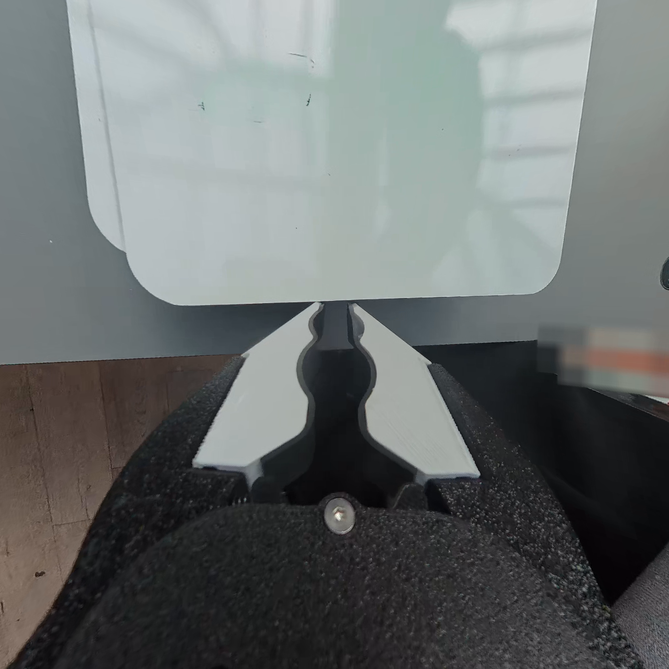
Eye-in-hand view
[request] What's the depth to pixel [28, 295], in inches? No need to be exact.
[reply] Somewhere near 6 inches.
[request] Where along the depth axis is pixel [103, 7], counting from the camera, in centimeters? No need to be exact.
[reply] Approximately 10 centimeters.
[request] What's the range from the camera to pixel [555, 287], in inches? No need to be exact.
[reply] I'd say 10 inches.
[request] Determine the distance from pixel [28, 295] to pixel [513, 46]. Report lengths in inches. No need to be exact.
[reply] Approximately 11 inches.
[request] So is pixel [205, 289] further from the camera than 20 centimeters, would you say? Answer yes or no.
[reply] No.
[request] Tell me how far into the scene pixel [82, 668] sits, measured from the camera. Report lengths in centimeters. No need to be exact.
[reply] Somewhere near 4 centimeters.
